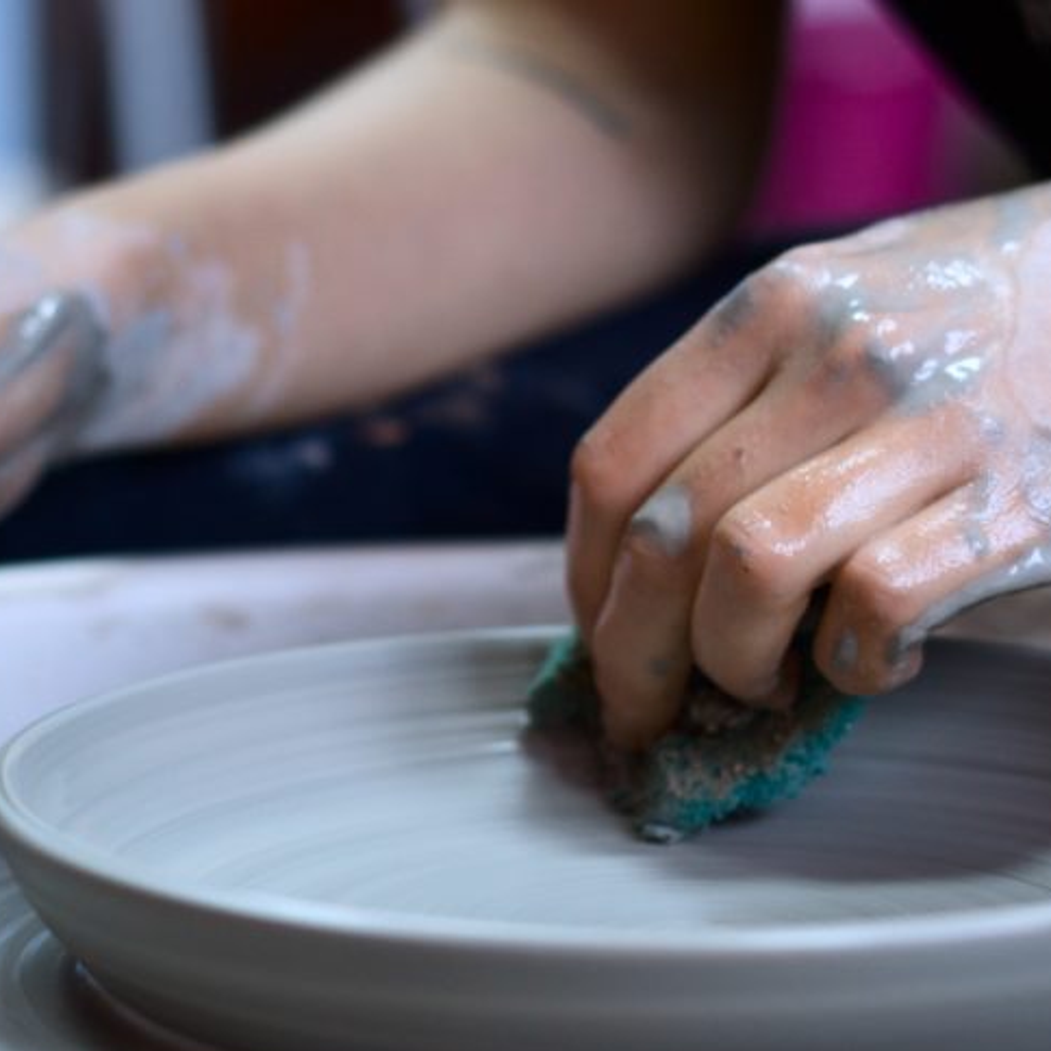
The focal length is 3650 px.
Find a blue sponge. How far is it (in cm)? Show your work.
Location: (702, 748)
Opposite edges: (528, 717), (826, 761)
Size in pixels = √((826 − 528)² + (761 − 717)²) = 301 px
Real size ≈ 6.1 cm
Distance from the camera = focal length × real size ÷ size in pixels = 3650 × 6.1 ÷ 301 = 74.0 cm
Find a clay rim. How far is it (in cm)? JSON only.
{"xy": [758, 936], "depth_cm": 60.3}
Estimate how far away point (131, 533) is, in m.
0.97
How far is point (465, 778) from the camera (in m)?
0.78
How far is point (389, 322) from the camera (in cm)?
96.5
